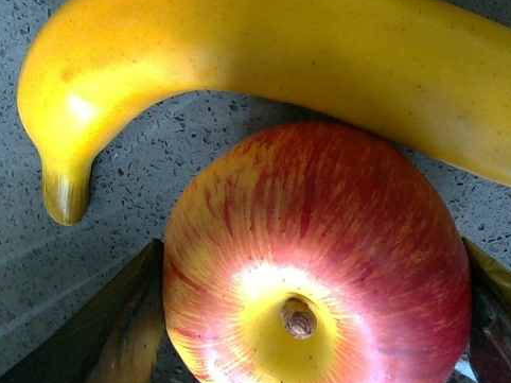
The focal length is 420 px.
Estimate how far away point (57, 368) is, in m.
0.061
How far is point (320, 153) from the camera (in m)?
0.087
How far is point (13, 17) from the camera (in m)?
0.168
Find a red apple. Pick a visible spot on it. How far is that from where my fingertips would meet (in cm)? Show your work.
Where the fingertips would meet: pixel (305, 253), depth ≈ 10.2 cm
Red apple: pixel (316, 279), depth ≈ 7.9 cm
Ahead = object depth - fingertip depth = 7.9 - 10.2 = -2.3 cm
Right of the fingertips ≈ 0.0 cm
Down from the fingertips ≈ 0.0 cm
Straight-line distance = √(ahead² + right² + down²) = √((-2.3)² + 0.0² + 0.0²) = 2.3 cm
